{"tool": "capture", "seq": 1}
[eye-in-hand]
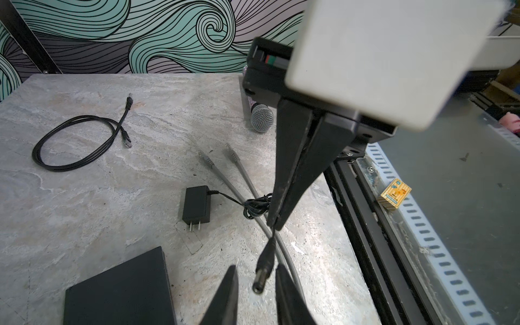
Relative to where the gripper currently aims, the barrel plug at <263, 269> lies 0.2 inches right and 0.3 inches up.
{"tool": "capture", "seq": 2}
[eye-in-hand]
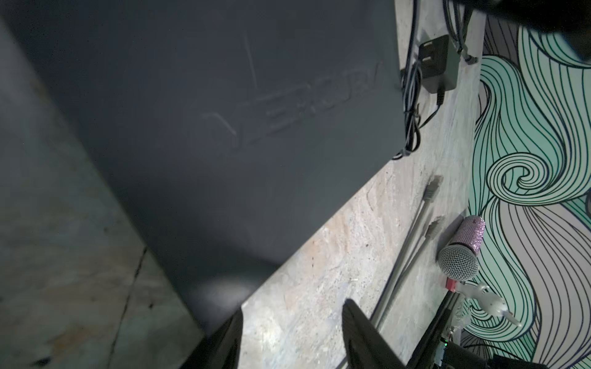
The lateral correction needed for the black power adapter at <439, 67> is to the right.
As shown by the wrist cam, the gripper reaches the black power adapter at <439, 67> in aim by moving up.
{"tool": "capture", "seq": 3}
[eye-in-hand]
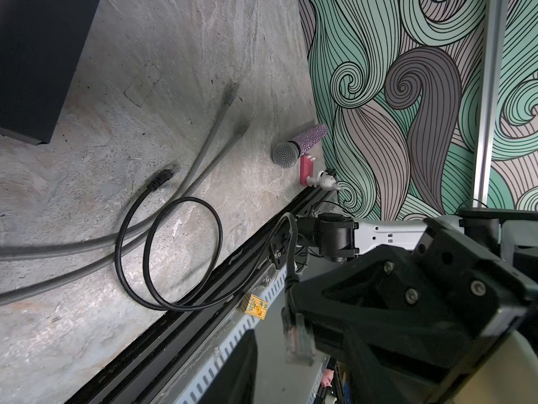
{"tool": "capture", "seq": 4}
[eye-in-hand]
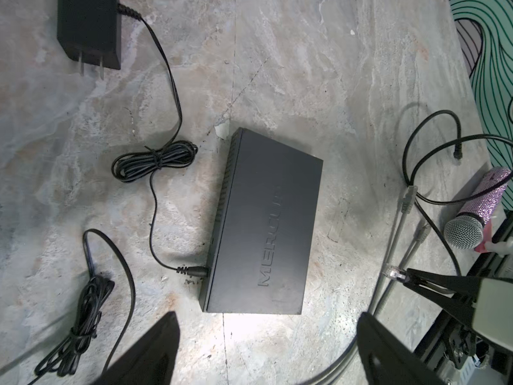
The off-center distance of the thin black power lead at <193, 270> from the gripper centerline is 2.5 inches left.
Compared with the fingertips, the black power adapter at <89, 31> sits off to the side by 5.0 inches left.
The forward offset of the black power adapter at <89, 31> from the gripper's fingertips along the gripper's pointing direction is 5.2 inches.
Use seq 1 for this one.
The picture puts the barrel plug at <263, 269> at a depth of 3.4 inches.
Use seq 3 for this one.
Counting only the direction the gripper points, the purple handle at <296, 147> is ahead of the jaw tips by 16.5 inches.
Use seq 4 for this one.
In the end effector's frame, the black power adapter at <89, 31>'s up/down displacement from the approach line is 4.7 inches up.
